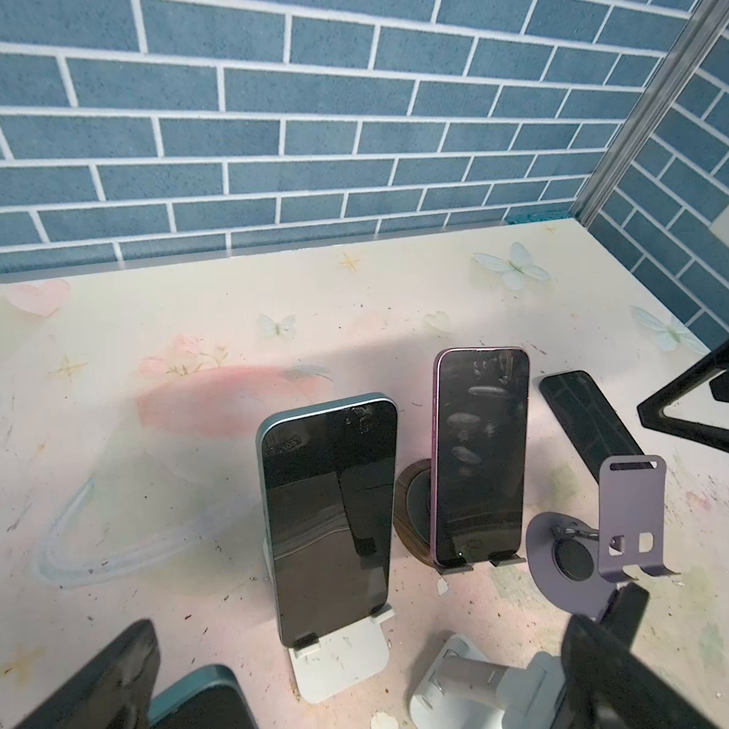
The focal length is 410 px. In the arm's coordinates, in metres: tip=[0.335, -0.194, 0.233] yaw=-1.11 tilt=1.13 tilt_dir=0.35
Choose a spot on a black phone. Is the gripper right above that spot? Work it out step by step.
Black phone: pixel (585, 414)
Where the gripper would land: (286, 687)
Error right in the picture ≈ 0.302 m
Error up in the picture ≈ 0.234 m
Picture right, in the arm's axes = (cos(yaw), sin(yaw)) = (cos(-1.11), sin(-1.11)) = (0.445, -0.896)
Picture up, in the arm's axes = (-sin(yaw), cos(yaw)) = (0.896, 0.445)
Move = error right · picture right + error up · picture up = 0.302 · (0.445, -0.896) + 0.234 · (0.896, 0.445) = (0.344, -0.166) m
Target = tip + move = (0.335, -0.194) + (0.344, -0.166) = (0.679, -0.360) m
Length of the move = √(0.344² + (-0.166)²) = 0.382 m
Lined up (within 0.02 m)? 0.382 ≥ 0.02, so no
